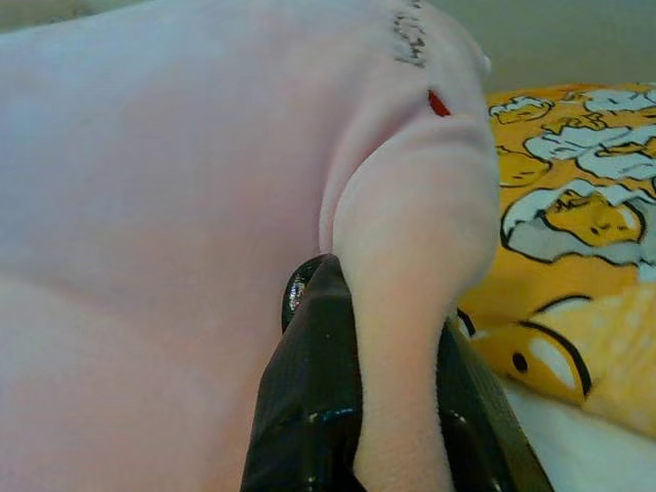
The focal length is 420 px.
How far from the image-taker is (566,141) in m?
0.673

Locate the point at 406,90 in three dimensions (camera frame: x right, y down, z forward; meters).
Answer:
(0.023, -0.044, 0.120)

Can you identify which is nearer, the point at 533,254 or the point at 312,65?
the point at 312,65

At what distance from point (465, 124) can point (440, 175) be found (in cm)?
3.4

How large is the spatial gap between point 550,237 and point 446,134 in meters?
0.353

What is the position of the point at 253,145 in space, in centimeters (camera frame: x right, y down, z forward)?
(-2.0, -2.7, 11.6)

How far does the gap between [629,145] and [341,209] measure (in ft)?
2.244

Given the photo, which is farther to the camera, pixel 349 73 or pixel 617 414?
pixel 617 414

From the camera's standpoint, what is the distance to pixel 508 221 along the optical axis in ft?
1.507

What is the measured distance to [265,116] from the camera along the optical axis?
119mm

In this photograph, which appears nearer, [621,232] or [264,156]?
[264,156]

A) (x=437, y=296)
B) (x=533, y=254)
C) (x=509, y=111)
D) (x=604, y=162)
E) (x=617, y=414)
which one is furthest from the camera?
(x=509, y=111)

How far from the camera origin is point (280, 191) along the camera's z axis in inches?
4.49

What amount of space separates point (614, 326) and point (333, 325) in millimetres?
290

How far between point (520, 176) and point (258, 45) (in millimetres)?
537

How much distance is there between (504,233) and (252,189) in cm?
38.7

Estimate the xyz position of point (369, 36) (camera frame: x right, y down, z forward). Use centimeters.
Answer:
(1.4, -6.6, 13.3)

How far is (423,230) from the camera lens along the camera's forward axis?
7.4cm

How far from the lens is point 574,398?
25.8cm

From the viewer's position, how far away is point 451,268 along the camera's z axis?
70mm

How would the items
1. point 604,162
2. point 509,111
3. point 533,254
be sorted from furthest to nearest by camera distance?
point 509,111 > point 604,162 > point 533,254

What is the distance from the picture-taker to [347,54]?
0.127 meters

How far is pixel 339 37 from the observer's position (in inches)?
5.14
